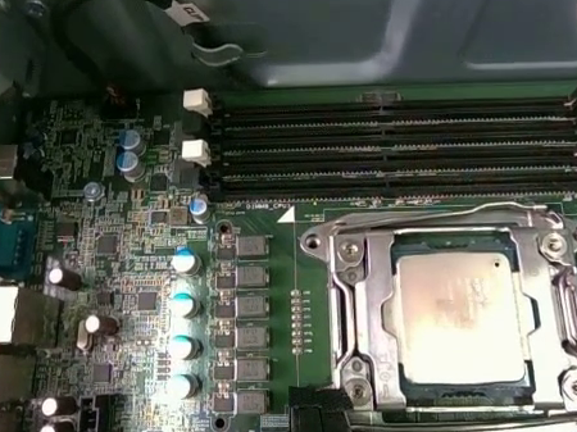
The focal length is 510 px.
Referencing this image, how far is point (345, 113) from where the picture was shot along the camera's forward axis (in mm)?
193

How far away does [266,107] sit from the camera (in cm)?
19.6

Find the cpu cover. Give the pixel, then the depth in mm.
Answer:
[363, 303], 169 mm

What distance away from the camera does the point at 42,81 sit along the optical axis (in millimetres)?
190

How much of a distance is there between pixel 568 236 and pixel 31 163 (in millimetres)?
191

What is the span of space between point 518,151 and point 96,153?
15.9 centimetres

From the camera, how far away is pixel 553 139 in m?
0.187

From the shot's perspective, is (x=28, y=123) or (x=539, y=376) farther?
(x=28, y=123)

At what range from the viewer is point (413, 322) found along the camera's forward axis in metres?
0.165

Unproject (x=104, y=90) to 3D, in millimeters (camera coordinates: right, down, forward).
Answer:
(-68, -46, 186)

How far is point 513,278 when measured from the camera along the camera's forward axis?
16.8 centimetres

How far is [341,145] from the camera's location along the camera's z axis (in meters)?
0.190

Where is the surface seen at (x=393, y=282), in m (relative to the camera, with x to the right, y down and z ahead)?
(0.035, 0.022, 0.170)

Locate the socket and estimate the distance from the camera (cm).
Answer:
[441,212], 18.0 cm

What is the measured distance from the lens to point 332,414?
136mm

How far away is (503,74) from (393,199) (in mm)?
67

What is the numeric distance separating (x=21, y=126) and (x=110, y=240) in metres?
0.062

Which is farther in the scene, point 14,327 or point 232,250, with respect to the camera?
point 232,250

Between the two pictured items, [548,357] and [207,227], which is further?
[207,227]
